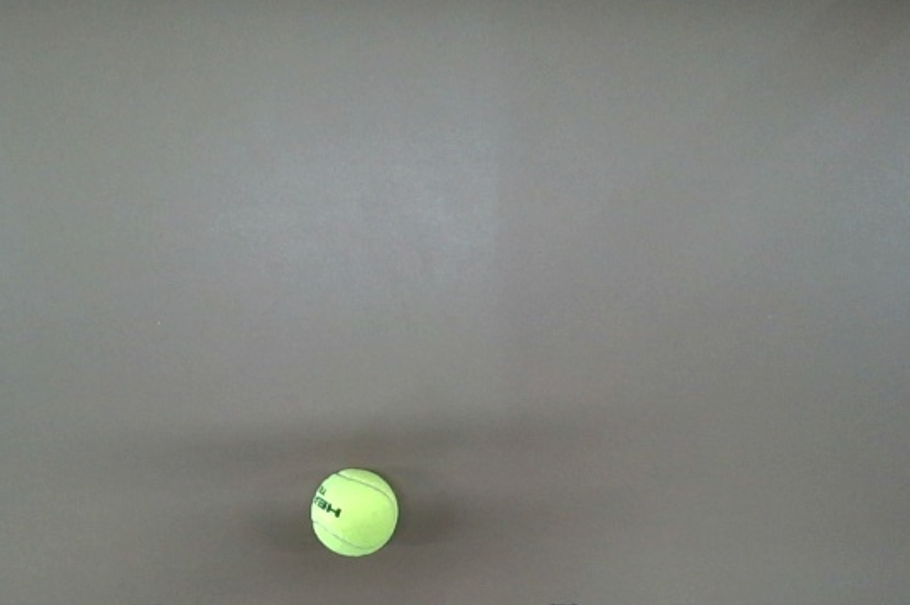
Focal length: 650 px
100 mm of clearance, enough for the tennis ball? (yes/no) yes
